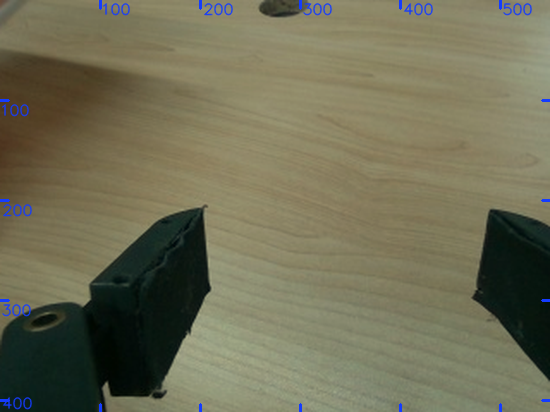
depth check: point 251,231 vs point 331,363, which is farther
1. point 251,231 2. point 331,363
1
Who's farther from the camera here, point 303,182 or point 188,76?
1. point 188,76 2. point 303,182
1
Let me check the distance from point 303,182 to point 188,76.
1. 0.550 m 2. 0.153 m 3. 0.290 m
2
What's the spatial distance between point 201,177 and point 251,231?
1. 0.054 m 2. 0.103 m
1
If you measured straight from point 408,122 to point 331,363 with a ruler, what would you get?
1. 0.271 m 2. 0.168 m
2
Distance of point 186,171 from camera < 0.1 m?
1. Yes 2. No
2
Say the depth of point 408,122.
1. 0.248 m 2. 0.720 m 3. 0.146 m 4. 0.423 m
1
